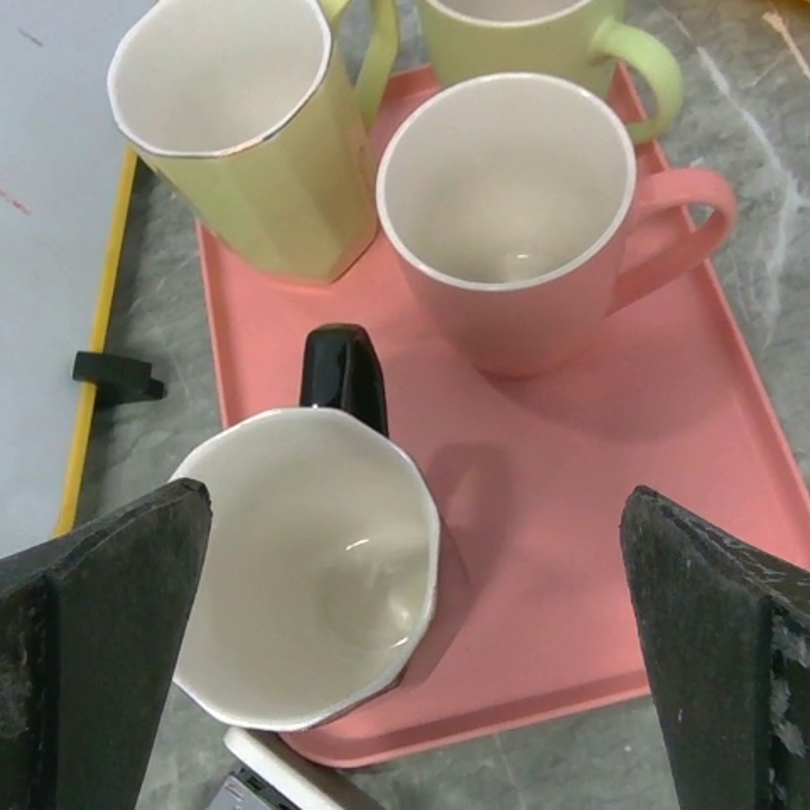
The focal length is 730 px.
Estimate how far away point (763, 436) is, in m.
0.287
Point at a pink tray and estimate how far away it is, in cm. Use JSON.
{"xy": [539, 448], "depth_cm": 30.4}
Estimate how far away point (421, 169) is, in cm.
25.5
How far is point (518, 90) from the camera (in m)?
0.243
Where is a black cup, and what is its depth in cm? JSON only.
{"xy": [340, 355], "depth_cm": 22.1}
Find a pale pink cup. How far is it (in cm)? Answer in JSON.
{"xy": [513, 198], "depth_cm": 28.5}
